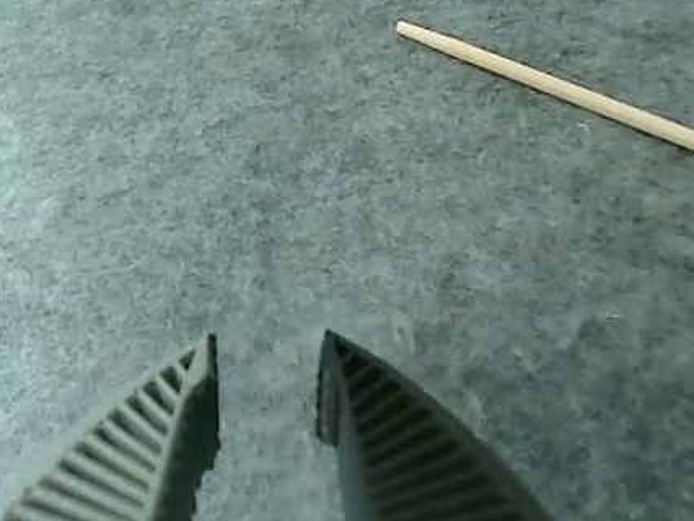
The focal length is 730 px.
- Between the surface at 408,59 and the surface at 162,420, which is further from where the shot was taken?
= surface at 408,59
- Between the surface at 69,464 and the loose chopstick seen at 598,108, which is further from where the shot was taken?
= loose chopstick seen at 598,108
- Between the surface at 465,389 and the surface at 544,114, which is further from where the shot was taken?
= surface at 544,114
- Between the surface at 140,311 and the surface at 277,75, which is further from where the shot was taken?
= surface at 277,75
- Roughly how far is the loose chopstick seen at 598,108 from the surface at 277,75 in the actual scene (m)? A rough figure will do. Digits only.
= 0.11
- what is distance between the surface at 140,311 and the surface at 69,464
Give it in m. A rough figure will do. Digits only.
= 0.14
